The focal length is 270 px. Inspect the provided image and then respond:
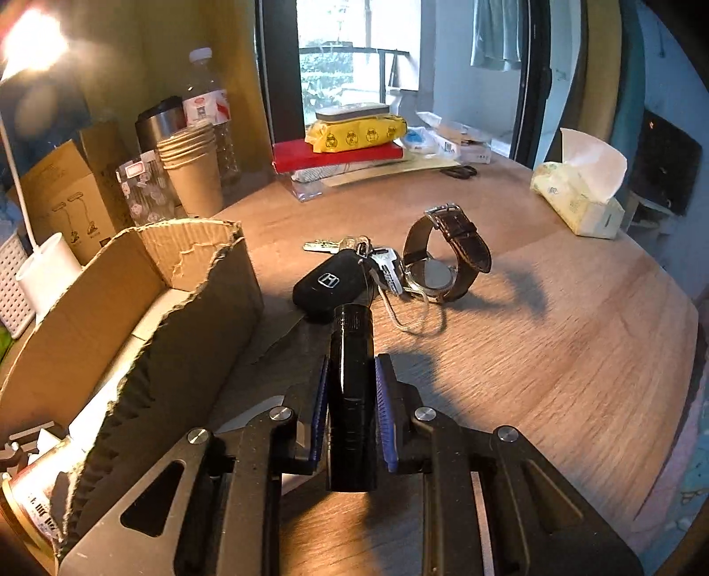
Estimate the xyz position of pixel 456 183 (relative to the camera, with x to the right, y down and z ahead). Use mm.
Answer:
(144, -144, 330)

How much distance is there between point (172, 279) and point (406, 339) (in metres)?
0.19

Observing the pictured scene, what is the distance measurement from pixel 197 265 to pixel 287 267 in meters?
0.07

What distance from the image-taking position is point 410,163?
356 mm

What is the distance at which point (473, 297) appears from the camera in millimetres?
185

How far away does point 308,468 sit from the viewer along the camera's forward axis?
62 millimetres

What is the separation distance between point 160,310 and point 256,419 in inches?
6.61

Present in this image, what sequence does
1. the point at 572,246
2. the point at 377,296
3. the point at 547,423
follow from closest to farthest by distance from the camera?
1. the point at 547,423
2. the point at 377,296
3. the point at 572,246

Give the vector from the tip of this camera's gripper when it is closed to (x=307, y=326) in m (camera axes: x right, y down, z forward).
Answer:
(-0.029, -0.012, 0.046)

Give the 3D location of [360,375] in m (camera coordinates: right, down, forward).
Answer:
(0.004, 0.035, 0.107)

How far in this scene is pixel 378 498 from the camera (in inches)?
3.90

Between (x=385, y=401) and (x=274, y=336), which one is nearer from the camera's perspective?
(x=385, y=401)

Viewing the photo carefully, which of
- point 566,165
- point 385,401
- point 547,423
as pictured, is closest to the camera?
point 385,401

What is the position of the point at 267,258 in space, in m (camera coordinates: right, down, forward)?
(-0.073, -0.028, 0.232)

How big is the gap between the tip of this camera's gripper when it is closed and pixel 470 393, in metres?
0.07

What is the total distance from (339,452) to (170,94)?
0.48 metres

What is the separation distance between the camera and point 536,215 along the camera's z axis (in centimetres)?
27.0

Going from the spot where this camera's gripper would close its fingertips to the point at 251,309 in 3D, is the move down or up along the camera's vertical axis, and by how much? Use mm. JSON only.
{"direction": "up", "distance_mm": 24}

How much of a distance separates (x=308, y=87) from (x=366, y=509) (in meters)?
2.59

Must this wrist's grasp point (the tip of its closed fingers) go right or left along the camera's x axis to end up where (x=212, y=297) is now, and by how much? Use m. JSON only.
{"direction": "left", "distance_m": 0.067}

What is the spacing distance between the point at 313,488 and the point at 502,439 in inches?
3.55

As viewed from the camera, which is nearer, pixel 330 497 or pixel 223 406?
pixel 330 497

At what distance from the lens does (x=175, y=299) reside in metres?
0.19

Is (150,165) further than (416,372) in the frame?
Yes

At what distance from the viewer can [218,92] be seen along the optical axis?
0.825 ft

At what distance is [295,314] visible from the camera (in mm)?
184

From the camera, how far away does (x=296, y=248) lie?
239mm
